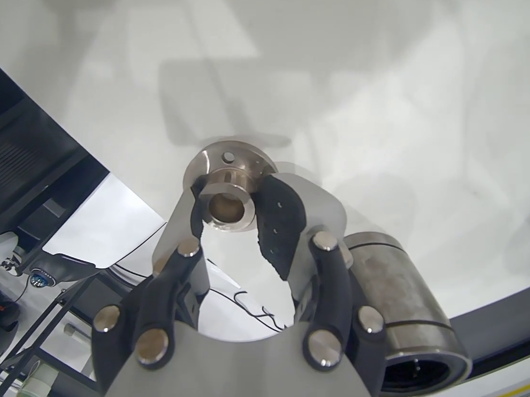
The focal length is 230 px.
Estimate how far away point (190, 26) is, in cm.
9.8
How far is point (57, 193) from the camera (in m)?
0.499
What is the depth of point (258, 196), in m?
0.118
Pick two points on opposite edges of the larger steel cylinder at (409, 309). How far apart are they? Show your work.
True size ≈ 7.8 cm
Edges: (394, 238), (429, 394)
Size in pixels = √((429 - 394)² + (394 - 238)²) = 160 px
